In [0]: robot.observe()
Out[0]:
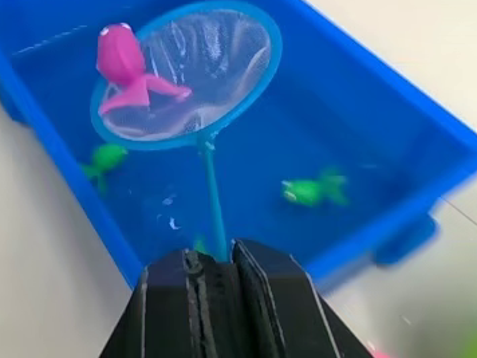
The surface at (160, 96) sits 21.1 centimetres from the camera.
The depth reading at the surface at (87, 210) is 27.2 centimetres.
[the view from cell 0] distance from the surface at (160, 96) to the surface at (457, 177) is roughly 15.7 centimetres
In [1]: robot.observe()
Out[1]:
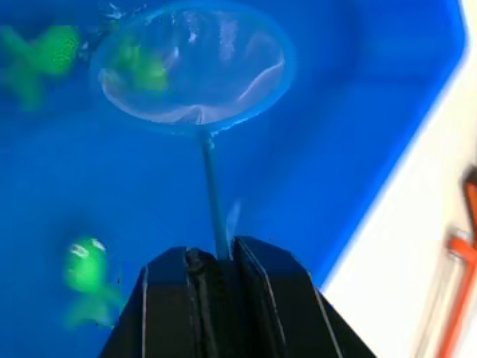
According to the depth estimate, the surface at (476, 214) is 50.7 centimetres from the camera.
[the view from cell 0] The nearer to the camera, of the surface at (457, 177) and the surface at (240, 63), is the surface at (240, 63).
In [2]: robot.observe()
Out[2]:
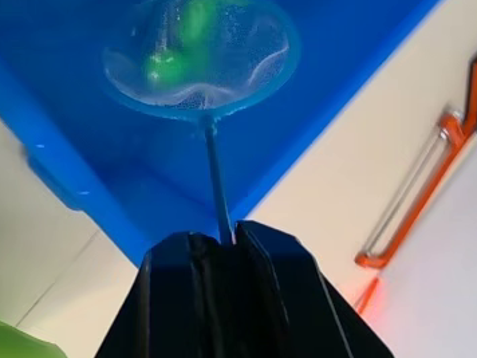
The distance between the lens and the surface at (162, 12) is 18.5 centimetres.
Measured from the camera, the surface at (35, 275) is 24.2 centimetres away.
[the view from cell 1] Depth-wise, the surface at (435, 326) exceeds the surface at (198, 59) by 29.5 centimetres.
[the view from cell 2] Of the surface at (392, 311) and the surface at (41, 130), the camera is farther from the surface at (392, 311).
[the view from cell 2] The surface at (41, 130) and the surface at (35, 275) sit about 12.1 centimetres from each other.
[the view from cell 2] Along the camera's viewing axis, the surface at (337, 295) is 6.9 centimetres out.
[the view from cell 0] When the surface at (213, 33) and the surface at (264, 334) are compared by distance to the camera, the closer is the surface at (264, 334).
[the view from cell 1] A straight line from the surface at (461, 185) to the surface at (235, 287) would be 45.7 centimetres long.
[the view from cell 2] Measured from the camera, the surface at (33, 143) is 14.7 centimetres away.
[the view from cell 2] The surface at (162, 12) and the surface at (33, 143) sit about 6.9 centimetres from each other.
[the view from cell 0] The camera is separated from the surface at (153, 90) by 21.3 centimetres.
